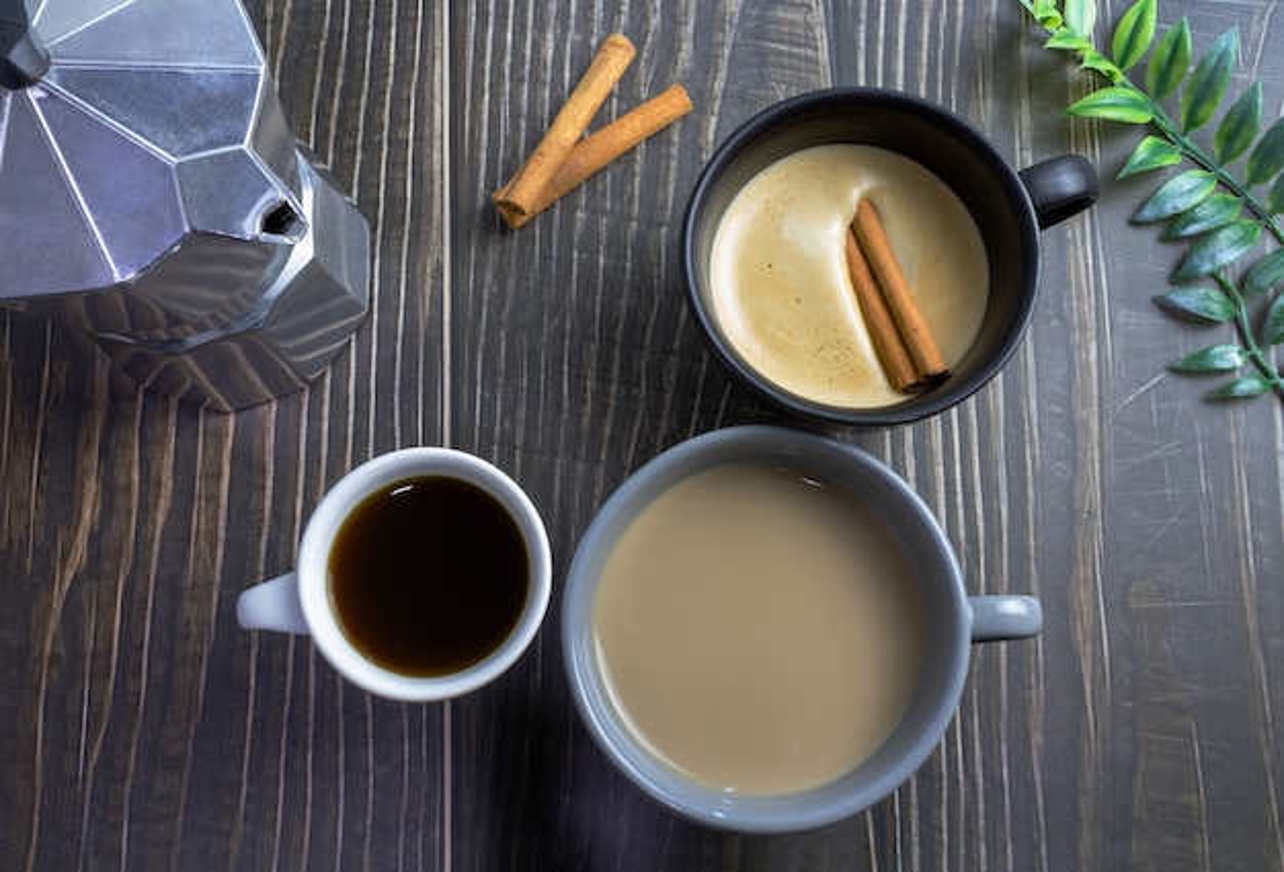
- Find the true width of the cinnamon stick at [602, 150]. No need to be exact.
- 1 centimeter.
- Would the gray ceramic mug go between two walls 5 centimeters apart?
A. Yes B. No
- B
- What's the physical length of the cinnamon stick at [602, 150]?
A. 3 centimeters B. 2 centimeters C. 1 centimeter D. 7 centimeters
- D
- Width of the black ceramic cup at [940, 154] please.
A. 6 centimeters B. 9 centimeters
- B
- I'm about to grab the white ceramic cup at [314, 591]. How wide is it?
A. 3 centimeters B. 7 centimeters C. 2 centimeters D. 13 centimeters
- B
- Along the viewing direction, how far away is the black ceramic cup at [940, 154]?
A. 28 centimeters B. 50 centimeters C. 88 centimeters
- B
